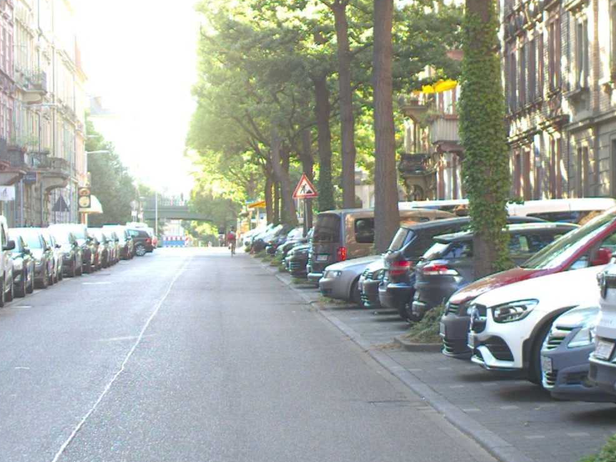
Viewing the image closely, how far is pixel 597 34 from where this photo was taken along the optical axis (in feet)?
199

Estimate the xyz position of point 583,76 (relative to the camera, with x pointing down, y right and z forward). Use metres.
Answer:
(-4.49, 8.06, 62.67)

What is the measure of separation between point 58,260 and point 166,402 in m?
34.2

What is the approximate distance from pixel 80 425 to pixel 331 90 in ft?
178

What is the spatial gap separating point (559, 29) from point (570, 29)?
9.01 feet

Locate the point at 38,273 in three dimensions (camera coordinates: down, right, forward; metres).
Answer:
(0.92, -5.89, 46.59)

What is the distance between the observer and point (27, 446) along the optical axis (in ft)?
49.7

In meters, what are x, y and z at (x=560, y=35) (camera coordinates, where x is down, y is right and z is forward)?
(-6.15, 8.00, 68.10)

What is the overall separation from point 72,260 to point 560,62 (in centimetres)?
1930

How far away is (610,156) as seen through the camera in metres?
57.9

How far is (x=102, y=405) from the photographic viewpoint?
61.2 feet

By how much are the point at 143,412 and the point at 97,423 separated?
1244mm

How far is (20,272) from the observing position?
4151 centimetres

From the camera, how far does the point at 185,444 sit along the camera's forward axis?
15.3m

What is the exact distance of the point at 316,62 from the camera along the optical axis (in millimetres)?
63007

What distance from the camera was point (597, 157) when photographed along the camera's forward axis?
60433mm

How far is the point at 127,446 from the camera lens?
15.0 metres
